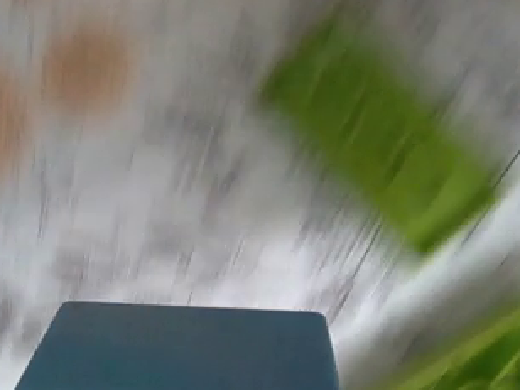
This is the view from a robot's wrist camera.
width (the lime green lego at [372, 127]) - 28 millimeters
